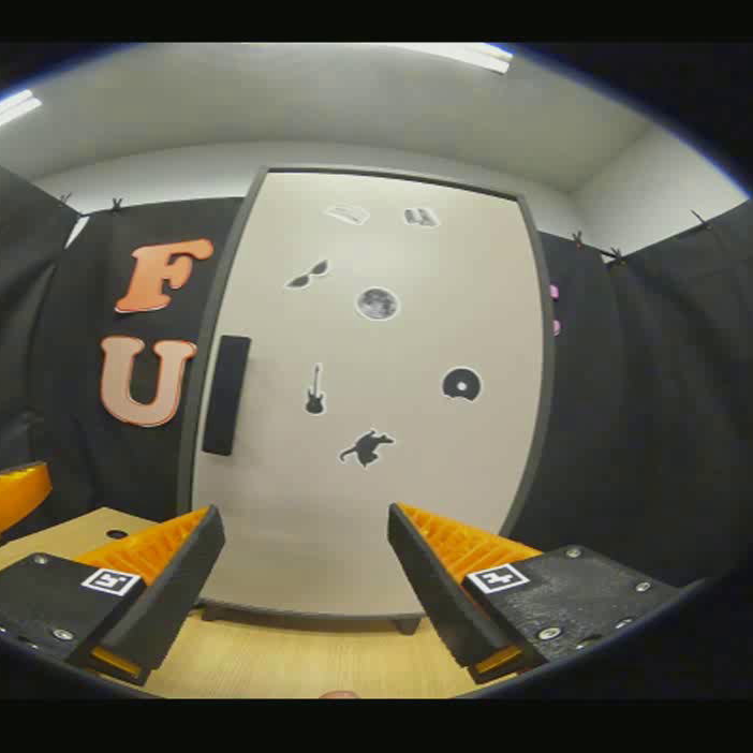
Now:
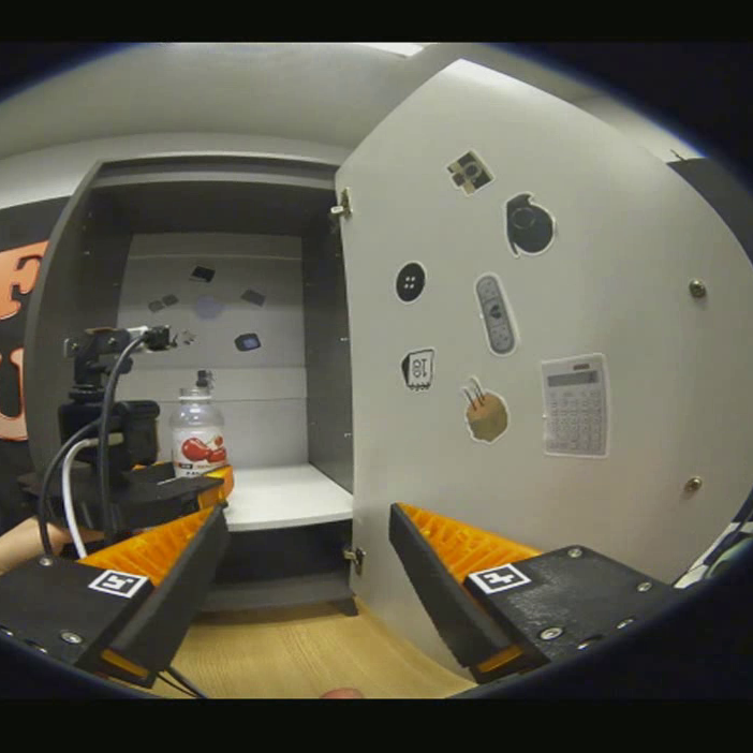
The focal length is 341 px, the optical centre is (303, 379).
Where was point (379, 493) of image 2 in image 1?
hidden
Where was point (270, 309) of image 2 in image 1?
hidden
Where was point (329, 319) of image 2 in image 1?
hidden
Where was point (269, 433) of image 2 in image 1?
hidden
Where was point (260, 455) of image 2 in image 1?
hidden
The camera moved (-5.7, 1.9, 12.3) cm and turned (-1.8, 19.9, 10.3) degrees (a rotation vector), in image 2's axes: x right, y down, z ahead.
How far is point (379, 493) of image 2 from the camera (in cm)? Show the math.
Same point in image 1: hidden, so can't triangulate
Depth by eye ≈ 34.6 cm
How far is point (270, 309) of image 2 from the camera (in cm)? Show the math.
Same point in image 1: hidden, so can't triangulate
Depth by eye ≈ 72.9 cm
